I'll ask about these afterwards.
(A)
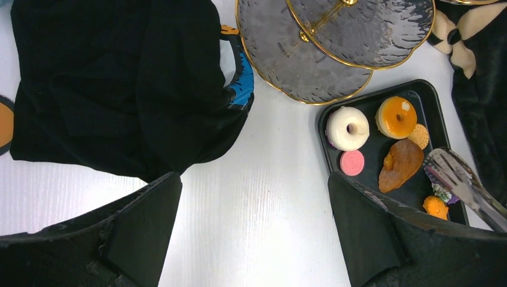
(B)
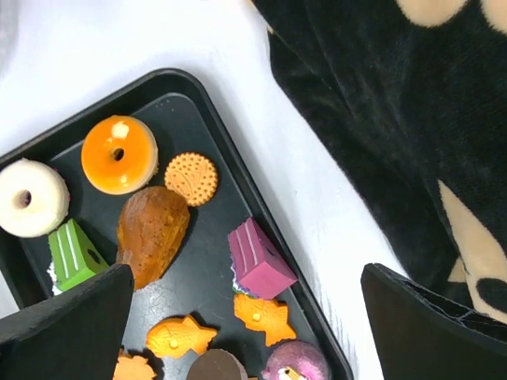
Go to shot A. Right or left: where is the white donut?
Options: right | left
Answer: right
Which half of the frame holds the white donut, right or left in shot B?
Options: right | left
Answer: left
